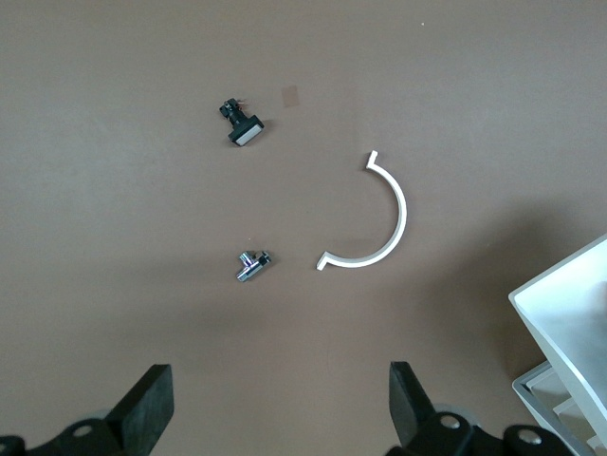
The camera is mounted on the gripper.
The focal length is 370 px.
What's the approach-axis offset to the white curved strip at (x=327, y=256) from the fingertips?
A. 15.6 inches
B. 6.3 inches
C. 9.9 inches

A

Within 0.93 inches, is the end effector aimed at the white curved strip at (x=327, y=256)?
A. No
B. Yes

A

